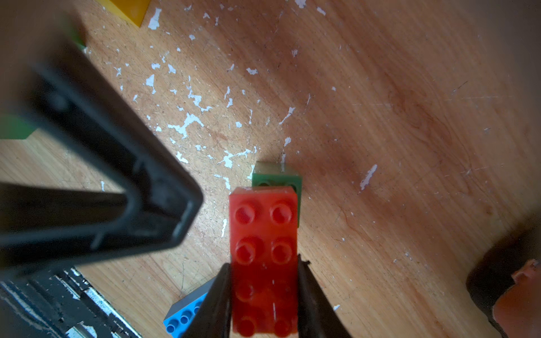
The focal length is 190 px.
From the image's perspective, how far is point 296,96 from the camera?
0.19 m

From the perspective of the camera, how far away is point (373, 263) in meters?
0.20

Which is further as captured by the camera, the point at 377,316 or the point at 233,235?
the point at 377,316

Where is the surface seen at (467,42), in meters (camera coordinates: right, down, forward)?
(0.196, -0.111, 0.183)

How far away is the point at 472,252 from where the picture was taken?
20.2 cm

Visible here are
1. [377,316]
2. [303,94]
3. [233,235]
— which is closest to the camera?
[233,235]

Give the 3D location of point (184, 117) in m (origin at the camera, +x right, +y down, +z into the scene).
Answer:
(-0.080, -0.044, 0.187)

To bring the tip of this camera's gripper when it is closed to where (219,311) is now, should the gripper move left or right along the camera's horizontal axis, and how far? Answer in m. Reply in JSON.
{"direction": "left", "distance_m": 0.017}

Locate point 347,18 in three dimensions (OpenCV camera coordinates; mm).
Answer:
(78, -131, 180)

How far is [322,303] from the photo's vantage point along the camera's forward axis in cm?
6.8

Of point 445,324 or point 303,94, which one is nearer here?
point 303,94

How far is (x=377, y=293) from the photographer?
0.20 metres

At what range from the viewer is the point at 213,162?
0.19m

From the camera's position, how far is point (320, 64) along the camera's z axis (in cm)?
18.3

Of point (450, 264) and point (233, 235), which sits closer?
point (233, 235)

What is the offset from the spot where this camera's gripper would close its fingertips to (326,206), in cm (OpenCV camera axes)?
(6.3, -1.2, 10.1)

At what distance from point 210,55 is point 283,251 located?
17.7 centimetres

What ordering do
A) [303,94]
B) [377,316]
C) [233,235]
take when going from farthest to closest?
[377,316]
[303,94]
[233,235]

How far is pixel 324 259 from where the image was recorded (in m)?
0.20

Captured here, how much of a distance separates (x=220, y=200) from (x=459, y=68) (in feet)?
0.87

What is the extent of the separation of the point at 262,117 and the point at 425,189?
0.18m

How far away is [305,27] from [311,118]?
80mm

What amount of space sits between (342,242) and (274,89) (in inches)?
6.40

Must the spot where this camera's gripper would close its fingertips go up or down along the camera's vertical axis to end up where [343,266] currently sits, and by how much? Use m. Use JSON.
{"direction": "down", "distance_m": 0.049}

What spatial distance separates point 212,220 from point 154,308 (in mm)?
113

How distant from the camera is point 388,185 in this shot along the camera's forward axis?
0.19 meters

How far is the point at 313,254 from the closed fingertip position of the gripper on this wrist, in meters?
0.12
